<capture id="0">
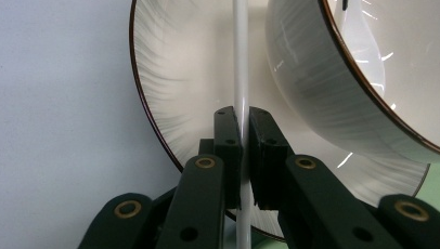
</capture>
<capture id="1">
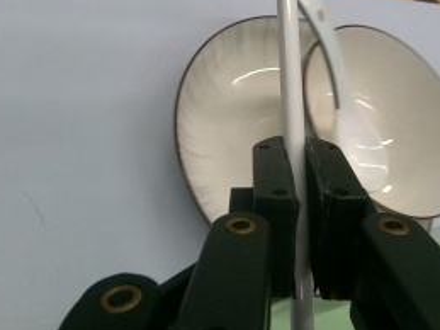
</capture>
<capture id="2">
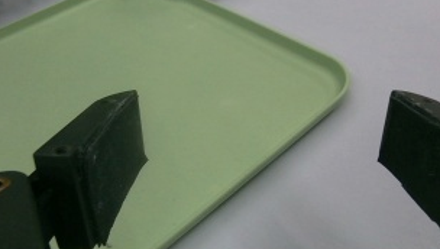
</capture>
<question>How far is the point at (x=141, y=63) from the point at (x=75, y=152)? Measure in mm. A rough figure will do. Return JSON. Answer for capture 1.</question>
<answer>{"estimate_mm": 70}</answer>
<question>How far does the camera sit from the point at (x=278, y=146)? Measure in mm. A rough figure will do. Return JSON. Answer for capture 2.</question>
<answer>{"estimate_mm": 198}</answer>
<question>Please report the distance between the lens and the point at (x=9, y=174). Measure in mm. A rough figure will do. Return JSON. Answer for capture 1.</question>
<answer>{"estimate_mm": 191}</answer>
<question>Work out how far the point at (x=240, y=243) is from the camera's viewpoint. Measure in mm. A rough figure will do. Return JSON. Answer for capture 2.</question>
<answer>{"estimate_mm": 172}</answer>
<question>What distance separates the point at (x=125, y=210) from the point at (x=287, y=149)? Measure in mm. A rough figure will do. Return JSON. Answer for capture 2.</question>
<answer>{"estimate_mm": 109}</answer>
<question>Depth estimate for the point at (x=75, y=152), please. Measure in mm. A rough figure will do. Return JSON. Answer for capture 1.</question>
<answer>{"estimate_mm": 205}</answer>
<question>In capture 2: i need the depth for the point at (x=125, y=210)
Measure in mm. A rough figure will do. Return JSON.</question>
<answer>{"estimate_mm": 200}</answer>
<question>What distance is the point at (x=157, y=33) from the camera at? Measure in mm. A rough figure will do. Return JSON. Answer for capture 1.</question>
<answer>{"estimate_mm": 248}</answer>
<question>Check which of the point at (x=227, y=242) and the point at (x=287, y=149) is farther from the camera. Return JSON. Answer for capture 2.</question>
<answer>{"estimate": "point at (x=287, y=149)"}</answer>
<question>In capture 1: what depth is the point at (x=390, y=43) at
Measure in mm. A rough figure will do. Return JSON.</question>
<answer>{"estimate_mm": 214}</answer>
